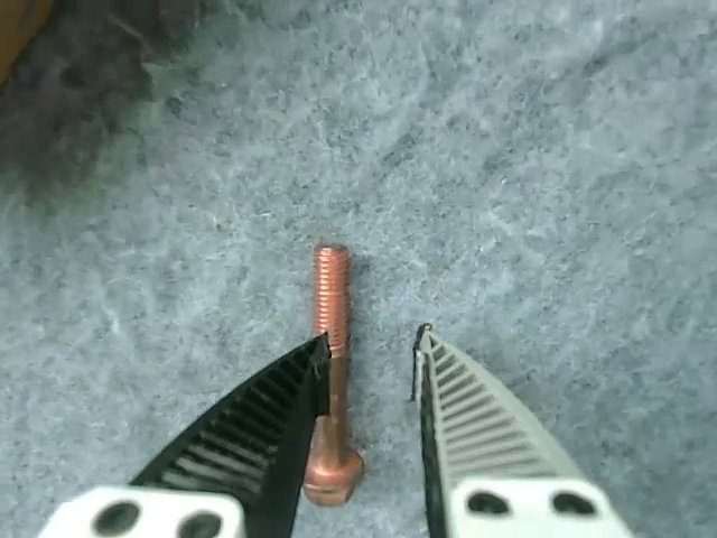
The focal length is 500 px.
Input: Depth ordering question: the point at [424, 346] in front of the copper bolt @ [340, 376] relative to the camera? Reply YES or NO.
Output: YES
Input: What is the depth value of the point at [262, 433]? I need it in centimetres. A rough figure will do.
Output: 10 centimetres or so.
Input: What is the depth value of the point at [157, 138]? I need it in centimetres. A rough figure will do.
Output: The point at [157, 138] sits about 13 centimetres away.
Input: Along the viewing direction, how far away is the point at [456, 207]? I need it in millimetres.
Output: I'd estimate 132 millimetres.
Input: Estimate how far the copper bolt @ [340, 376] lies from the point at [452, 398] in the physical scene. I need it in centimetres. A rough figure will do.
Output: About 5 centimetres.
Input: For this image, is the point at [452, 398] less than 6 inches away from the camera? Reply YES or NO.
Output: YES
